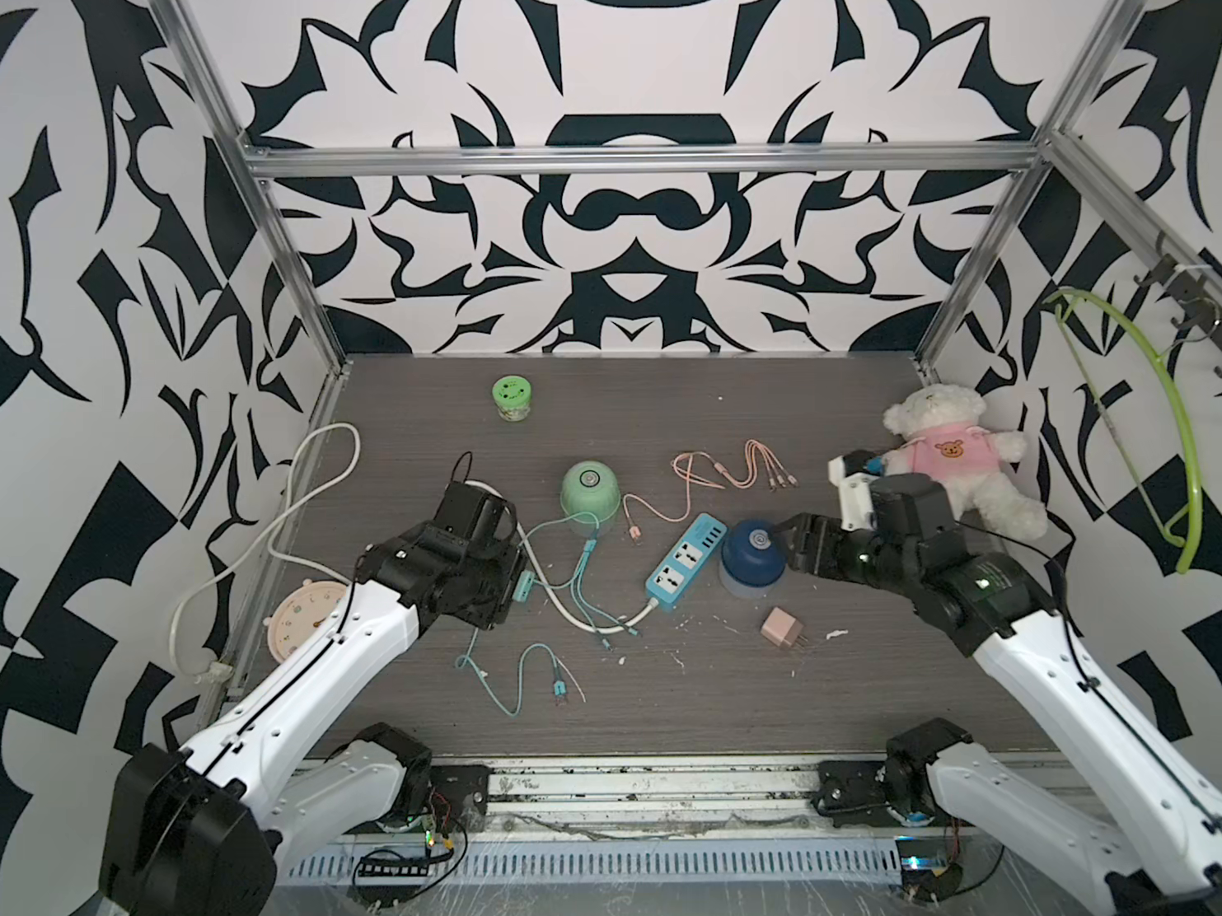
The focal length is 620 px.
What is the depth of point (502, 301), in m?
1.162
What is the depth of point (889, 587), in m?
0.622
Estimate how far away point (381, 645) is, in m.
0.506
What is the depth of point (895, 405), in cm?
111.6
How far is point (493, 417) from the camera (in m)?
1.116
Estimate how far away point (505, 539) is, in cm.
69.6
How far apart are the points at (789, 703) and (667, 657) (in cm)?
17.0
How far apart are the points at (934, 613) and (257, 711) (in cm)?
53.7
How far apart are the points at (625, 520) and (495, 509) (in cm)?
37.3
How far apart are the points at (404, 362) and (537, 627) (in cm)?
61.4
